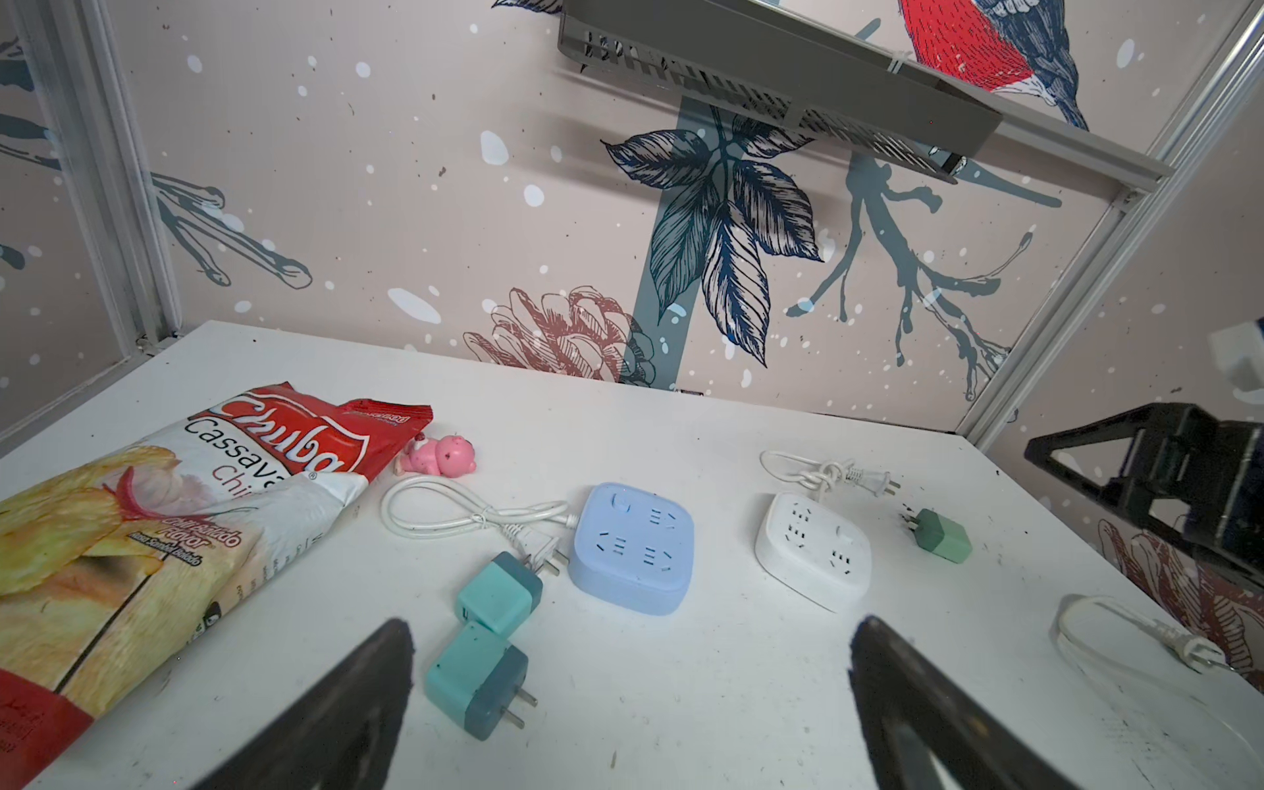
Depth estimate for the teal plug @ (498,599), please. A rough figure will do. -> Approx. 298 millimetres.
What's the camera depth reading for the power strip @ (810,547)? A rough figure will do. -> Approx. 408 millimetres.
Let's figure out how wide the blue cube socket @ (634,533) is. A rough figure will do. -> Approx. 96 millimetres.
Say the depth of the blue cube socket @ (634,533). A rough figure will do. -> Approx. 369 millimetres.
